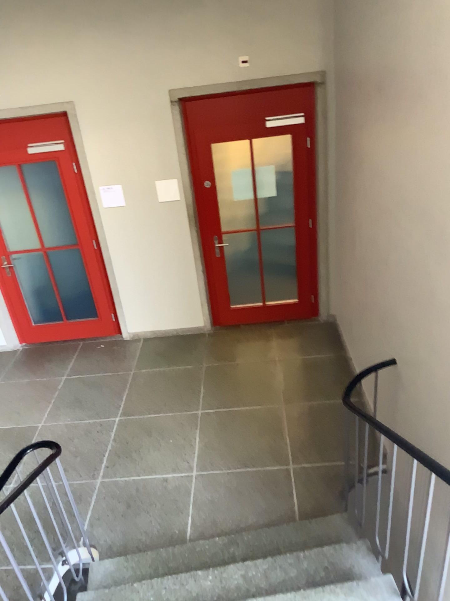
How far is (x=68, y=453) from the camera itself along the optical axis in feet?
13.1

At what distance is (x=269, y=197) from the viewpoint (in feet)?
16.0

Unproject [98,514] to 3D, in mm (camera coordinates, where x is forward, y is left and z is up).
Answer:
(3463, 887, -1497)

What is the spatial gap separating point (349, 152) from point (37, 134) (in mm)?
2815

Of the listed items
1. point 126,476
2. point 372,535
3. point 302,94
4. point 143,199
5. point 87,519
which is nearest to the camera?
point 372,535

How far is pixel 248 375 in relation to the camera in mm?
4750

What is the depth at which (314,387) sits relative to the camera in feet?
14.6

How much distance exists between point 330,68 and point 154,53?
149cm

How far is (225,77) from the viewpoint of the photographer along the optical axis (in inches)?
168

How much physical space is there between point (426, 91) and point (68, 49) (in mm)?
3220

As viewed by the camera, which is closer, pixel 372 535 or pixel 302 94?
pixel 372 535

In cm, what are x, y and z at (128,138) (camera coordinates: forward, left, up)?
(453, 88, 146)

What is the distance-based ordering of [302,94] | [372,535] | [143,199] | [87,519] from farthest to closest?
[143,199] → [302,94] → [87,519] → [372,535]

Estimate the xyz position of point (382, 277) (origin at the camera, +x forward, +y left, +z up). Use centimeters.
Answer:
(325, -102, 14)

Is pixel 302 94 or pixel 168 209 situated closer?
pixel 302 94

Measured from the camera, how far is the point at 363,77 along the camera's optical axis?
3.27 m

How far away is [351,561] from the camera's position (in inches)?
104

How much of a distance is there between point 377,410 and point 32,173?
3.76 meters

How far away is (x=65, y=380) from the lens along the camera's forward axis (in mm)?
4961

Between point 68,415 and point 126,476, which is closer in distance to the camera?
point 126,476

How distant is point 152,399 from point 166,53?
9.87ft

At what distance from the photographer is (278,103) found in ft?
14.6

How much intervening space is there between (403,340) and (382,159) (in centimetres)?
110
